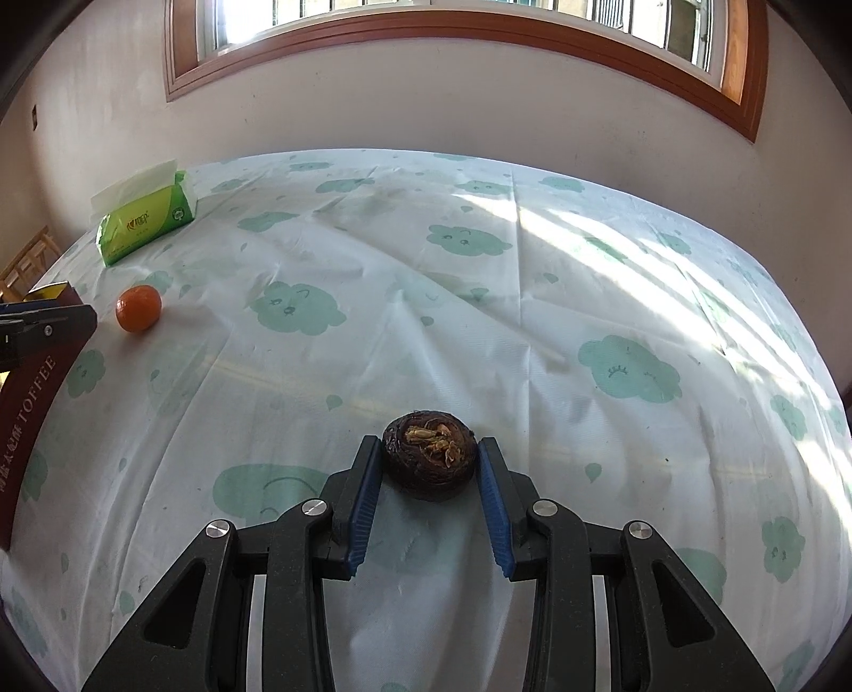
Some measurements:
Jaw opening for the dark brown wrinkled fruit near (430, 450)?
approx. 3.3 cm
I'd like to know which is nearer the camera: the cloth near (634, 363) or the dark brown wrinkled fruit near (430, 450).
the dark brown wrinkled fruit
